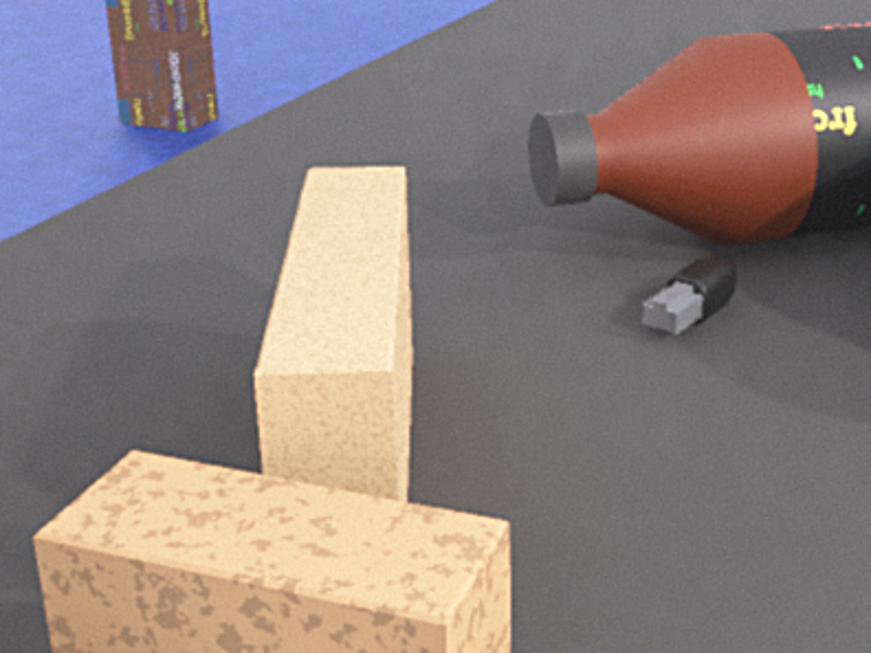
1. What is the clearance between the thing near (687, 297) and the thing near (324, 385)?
about 6.7 cm
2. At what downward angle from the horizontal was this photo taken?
about 26 deg
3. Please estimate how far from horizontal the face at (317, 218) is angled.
about 0 deg
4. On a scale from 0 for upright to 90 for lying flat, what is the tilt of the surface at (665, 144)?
about 20 deg
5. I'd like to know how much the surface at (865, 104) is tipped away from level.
about 59 deg
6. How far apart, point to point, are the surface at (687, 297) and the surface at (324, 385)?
about 16.4 cm
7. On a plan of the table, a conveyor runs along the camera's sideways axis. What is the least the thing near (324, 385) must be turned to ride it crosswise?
about 1 deg
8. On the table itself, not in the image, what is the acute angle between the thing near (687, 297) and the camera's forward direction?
about 39 deg
